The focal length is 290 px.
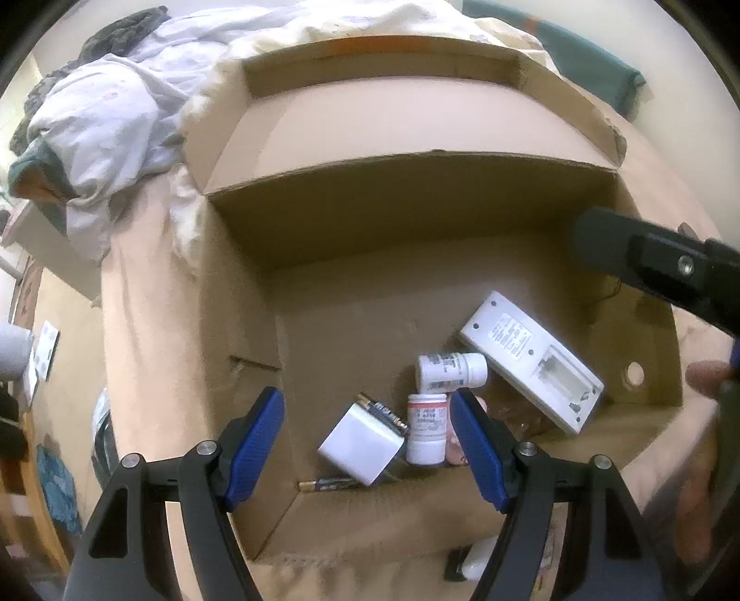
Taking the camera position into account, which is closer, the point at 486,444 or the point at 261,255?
the point at 486,444

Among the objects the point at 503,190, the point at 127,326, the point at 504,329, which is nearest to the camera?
the point at 503,190

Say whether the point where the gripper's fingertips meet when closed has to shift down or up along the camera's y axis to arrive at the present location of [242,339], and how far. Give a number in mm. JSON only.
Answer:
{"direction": "up", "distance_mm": 21}

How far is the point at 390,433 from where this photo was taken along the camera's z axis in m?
0.170

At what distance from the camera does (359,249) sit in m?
0.216

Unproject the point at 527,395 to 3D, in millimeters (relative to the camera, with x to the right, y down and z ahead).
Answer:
(114, 57, 174)

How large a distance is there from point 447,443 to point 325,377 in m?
0.097

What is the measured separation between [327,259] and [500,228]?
0.477 feet

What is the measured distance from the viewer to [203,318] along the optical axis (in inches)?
4.30

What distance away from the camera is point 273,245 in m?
0.183

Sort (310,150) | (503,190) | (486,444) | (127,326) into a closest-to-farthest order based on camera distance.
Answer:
1. (486,444)
2. (310,150)
3. (503,190)
4. (127,326)

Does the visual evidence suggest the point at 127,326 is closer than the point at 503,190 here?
No

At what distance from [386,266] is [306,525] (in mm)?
189

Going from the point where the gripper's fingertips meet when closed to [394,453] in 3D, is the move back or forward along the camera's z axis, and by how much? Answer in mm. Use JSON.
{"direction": "forward", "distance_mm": 34}

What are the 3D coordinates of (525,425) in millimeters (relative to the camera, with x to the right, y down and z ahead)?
(122, 86, 184)

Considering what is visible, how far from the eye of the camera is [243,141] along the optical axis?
0.150m

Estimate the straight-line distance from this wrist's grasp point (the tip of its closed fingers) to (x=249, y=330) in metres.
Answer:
0.079

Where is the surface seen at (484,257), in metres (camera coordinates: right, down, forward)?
(0.099, -0.048, 0.223)

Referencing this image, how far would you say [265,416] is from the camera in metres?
0.091

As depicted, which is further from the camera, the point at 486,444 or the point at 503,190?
the point at 503,190

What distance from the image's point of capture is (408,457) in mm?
170

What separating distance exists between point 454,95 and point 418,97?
0.034 metres

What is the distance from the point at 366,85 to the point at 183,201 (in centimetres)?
21.1

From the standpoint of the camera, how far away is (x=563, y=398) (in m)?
0.162

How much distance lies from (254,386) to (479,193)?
0.182m

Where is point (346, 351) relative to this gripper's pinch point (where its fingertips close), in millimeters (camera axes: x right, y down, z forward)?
(-15, -8, 76)

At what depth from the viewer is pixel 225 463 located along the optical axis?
2.56 inches
